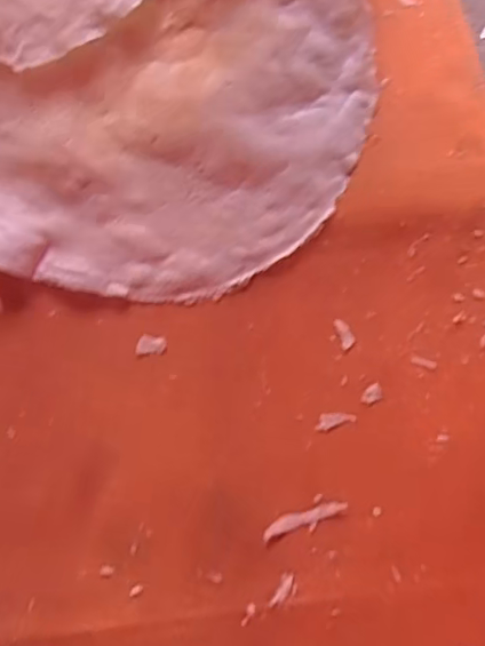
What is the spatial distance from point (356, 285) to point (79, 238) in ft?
0.636

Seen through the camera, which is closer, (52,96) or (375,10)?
(52,96)

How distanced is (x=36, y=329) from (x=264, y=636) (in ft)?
0.749

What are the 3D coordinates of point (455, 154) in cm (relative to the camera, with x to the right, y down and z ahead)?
(15.6, -12.7, 48.3)

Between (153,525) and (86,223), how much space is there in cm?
19.6

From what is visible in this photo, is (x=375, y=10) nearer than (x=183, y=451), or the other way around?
(x=183, y=451)

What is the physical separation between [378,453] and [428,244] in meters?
0.148

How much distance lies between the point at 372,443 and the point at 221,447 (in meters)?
0.098

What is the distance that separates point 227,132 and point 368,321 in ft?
0.535

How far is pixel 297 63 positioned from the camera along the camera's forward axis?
0.455m

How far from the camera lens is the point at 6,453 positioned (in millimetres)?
404

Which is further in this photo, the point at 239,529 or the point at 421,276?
the point at 421,276

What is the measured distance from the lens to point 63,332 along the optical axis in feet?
1.374

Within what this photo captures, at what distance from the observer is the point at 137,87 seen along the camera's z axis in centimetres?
43.1

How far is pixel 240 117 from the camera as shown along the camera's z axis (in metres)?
0.439

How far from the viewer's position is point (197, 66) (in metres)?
0.437

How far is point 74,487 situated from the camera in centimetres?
41.0

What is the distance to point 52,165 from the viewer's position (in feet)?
1.375

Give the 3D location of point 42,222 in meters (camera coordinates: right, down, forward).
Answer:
(-0.136, -0.069, 0.419)

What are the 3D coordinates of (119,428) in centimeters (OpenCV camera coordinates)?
(-8.0, 6.4, 42.0)

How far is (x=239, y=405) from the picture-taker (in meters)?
0.436
